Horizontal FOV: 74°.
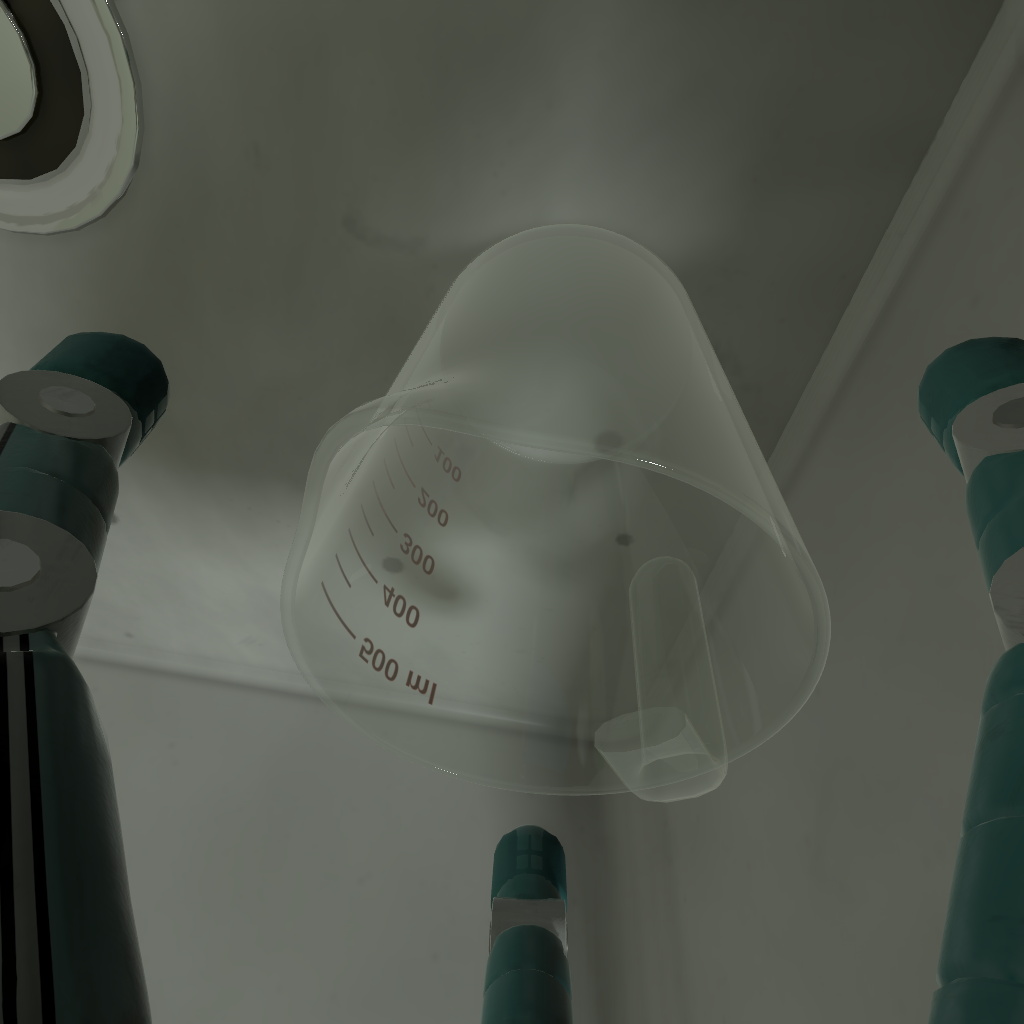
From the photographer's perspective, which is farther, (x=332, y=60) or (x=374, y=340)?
(x=374, y=340)

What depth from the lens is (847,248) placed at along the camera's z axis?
182mm

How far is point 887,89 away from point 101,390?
0.586 feet

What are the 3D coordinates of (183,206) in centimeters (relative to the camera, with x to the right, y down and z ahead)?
(-9.2, -8.6, 19.0)

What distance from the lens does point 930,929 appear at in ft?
0.462

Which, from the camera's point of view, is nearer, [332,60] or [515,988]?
[515,988]

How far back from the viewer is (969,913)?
51 mm

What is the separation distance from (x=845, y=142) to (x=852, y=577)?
11.0 centimetres

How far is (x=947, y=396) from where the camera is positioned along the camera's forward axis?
0.102 metres

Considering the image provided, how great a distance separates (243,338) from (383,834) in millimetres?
212

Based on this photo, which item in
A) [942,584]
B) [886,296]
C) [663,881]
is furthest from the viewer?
[663,881]

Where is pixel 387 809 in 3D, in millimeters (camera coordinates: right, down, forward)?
(-55, 132, 302)

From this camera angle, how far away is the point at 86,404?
94mm

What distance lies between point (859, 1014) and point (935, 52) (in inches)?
8.71

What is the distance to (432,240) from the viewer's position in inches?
7.50

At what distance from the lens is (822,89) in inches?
6.29

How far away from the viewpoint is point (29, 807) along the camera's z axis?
0.052 metres

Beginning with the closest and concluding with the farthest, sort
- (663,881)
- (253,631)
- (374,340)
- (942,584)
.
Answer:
(942,584)
(374,340)
(663,881)
(253,631)

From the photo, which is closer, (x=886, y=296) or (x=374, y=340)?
(x=886, y=296)

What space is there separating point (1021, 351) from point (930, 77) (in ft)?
0.319

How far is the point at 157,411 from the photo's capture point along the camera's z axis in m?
0.113

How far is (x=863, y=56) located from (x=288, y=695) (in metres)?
0.324

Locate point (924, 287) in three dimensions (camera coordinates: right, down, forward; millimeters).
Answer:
(104, -57, 172)
